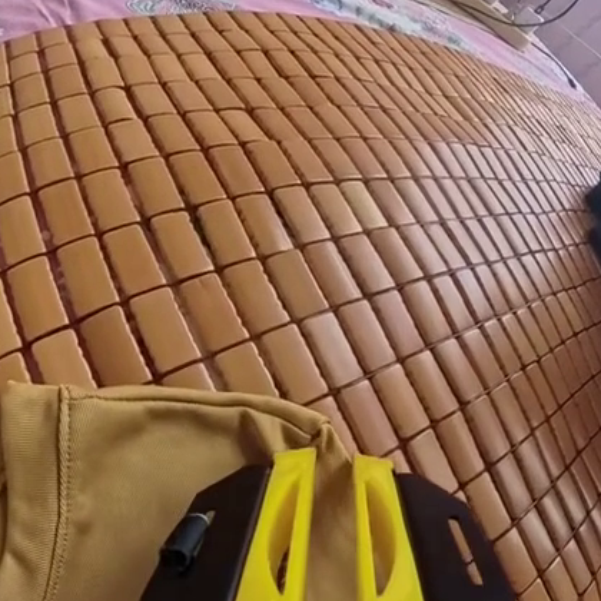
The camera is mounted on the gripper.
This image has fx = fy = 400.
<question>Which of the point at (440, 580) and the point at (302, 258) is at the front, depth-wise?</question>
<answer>point at (440, 580)</answer>
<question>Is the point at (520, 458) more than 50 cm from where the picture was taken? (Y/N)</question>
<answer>N</answer>
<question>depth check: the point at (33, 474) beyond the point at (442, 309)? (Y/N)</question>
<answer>N</answer>
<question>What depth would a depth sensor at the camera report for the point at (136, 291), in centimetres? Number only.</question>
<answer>19.8</answer>
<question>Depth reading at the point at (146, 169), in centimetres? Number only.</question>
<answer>23.9</answer>
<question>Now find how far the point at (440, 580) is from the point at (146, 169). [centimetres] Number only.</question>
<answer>25.2</answer>
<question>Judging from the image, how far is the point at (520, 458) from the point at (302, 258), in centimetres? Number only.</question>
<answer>19.2</answer>
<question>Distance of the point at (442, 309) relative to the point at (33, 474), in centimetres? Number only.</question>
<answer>24.9</answer>
